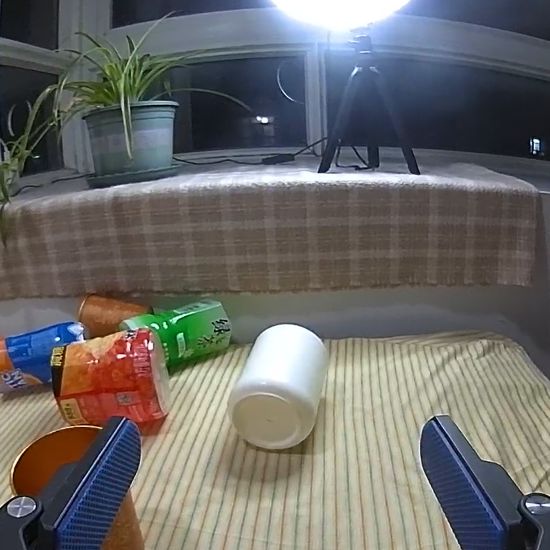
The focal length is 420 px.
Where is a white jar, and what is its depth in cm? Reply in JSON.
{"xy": [279, 393], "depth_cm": 29.9}
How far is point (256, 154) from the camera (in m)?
1.150
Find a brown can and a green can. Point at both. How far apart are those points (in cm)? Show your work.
Brown can: pixel (105, 312), depth ≈ 46.0 cm
Green can: pixel (180, 332), depth ≈ 43.2 cm
Gap across the image ≈ 10.2 cm
Depth gap = 46.0 - 43.2 = 2.8 cm
Distance = √(gap across the image² + depth gap²) = √(10.2² + 2.8²) = 10.6 cm
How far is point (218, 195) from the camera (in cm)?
45.0
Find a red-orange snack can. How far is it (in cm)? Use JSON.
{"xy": [109, 375], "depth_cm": 31.7}
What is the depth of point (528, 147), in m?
1.134
